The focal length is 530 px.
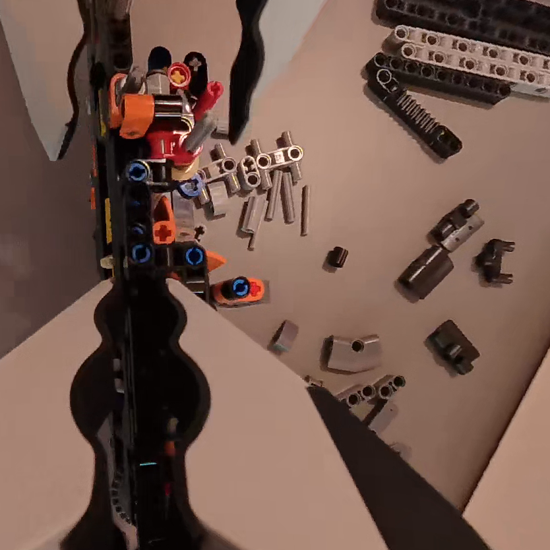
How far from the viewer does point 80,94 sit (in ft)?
0.815

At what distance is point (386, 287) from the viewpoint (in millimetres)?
286

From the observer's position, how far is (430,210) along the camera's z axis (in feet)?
0.981

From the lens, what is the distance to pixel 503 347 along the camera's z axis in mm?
302

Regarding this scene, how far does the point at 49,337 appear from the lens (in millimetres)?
97

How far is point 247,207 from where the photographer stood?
0.870 feet

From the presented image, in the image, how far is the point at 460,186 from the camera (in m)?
0.306

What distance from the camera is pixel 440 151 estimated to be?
0.301 meters

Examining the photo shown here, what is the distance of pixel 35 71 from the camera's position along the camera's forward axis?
0.140 m
